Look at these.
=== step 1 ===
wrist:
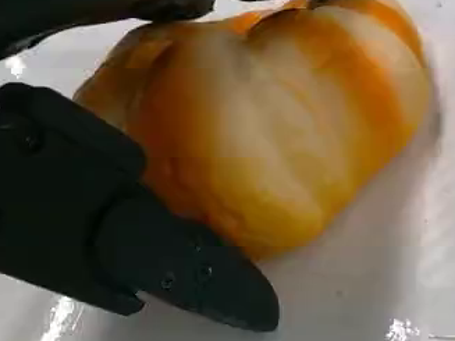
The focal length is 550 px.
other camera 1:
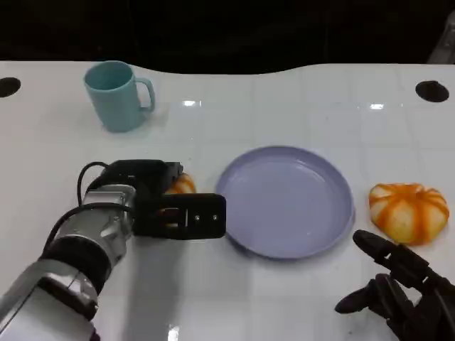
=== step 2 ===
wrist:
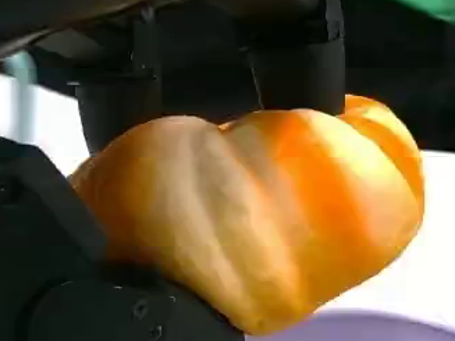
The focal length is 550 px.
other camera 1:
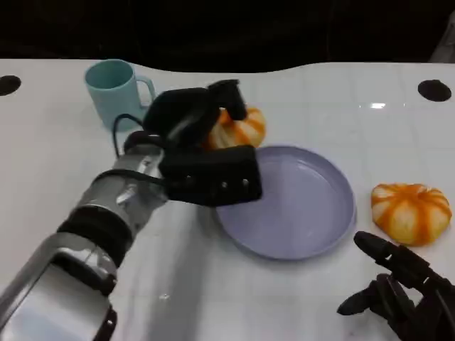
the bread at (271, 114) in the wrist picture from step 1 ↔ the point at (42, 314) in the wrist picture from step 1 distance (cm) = 9.2
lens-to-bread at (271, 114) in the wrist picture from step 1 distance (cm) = 12.7
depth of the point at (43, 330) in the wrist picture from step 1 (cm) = 16.2
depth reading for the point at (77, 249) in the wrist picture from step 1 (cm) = 9.1
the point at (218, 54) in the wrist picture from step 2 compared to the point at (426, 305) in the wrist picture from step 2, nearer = point at (426, 305) in the wrist picture from step 2
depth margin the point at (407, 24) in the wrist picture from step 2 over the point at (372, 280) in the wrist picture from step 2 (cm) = 31.6
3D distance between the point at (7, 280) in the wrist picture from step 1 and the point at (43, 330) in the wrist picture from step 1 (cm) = 2.7
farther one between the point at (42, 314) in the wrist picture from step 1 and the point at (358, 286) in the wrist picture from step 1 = point at (42, 314) in the wrist picture from step 1
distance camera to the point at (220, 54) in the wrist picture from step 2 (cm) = 65.1
